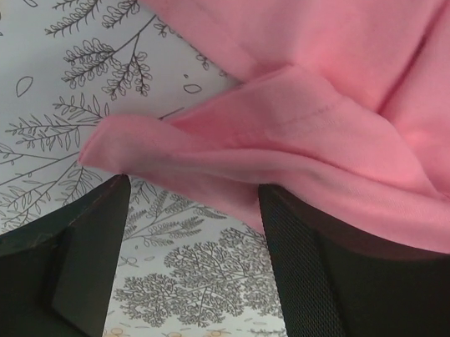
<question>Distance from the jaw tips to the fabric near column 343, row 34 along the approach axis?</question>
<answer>around 2.0 centimeters</answer>
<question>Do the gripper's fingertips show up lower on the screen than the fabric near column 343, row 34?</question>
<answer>yes</answer>
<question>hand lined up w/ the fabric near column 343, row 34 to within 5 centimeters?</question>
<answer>no</answer>
